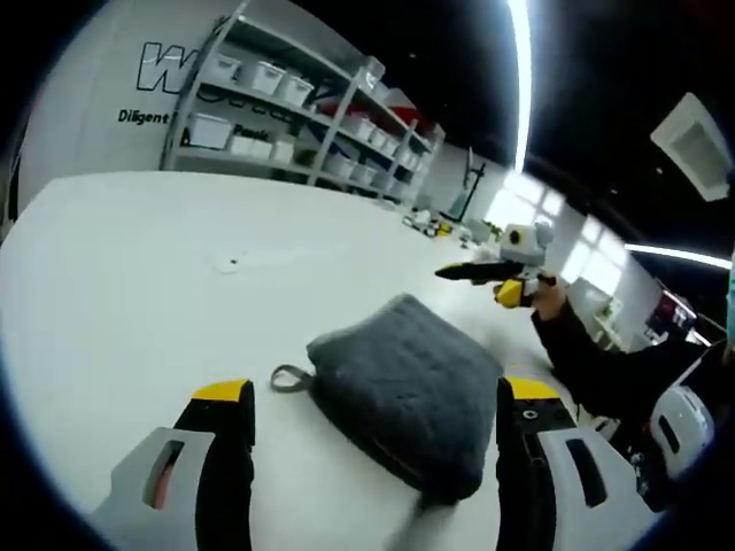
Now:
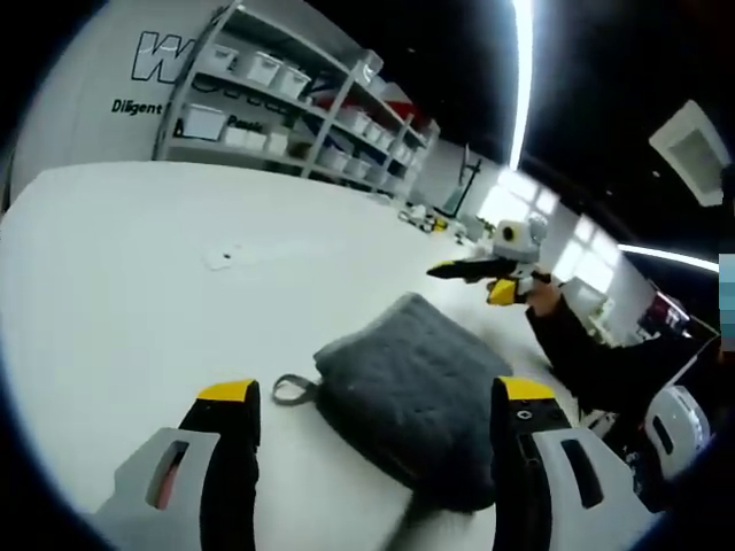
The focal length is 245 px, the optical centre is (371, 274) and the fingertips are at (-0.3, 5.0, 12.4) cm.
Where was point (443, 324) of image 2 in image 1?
[433, 322]
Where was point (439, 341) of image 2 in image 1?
[427, 337]
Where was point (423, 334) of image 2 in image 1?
[411, 330]
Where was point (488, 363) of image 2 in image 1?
[474, 358]
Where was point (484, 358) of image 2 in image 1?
[470, 353]
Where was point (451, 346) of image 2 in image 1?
[439, 341]
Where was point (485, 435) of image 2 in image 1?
[467, 425]
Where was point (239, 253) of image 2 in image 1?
[243, 258]
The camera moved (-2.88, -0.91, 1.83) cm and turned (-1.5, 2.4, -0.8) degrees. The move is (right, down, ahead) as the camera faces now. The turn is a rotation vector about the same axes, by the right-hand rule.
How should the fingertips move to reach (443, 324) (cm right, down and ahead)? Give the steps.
Match in image 1: (433, 322)
Lens distortion: too large to triangulate
Depth by eye ≈ 25.8 cm
Right of the camera ≈ 7.9 cm
Down from the camera ≈ 5.5 cm
From the fingertips = (right, down, depth) - fingertips = (7.9, 5.5, 25.8) - (-0.3, 5.0, 12.4) = (8.2, 0.5, 13.4) cm
Is that point where the fingertips would close? no
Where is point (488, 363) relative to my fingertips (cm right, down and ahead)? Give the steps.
Match in image 1: (474, 358)
Lens distortion: too large to triangulate
Depth by eye ≈ 22.5 cm
Right of the camera ≈ 12.3 cm
Down from the camera ≈ 9.4 cm
From the fingertips = (right, down, depth) - fingertips = (12.3, 9.4, 22.5) - (-0.3, 5.0, 12.4) = (12.6, 4.4, 10.1) cm
Is that point where the fingertips would close? no
